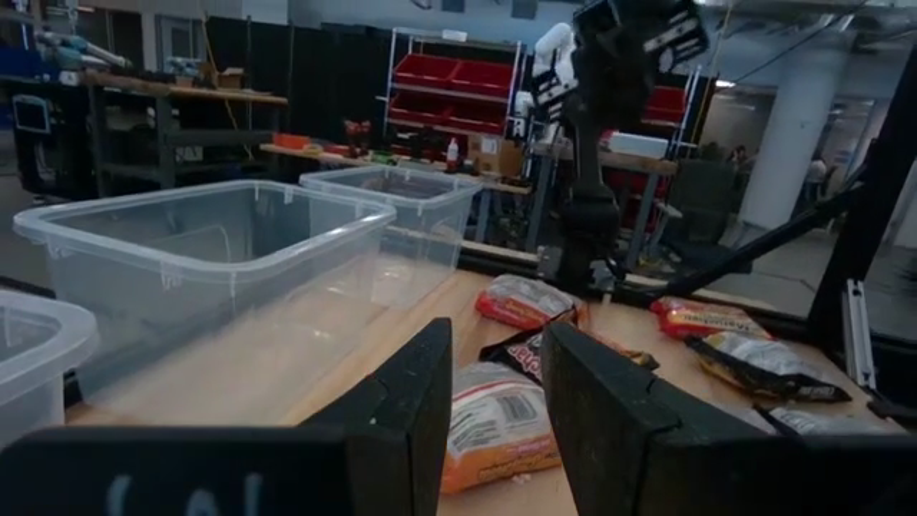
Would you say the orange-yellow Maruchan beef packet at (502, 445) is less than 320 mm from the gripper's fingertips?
Yes.
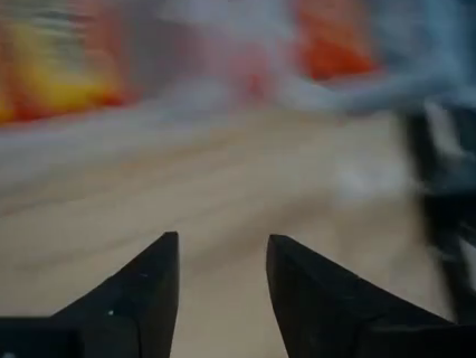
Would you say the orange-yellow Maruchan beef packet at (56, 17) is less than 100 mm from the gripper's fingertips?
No.
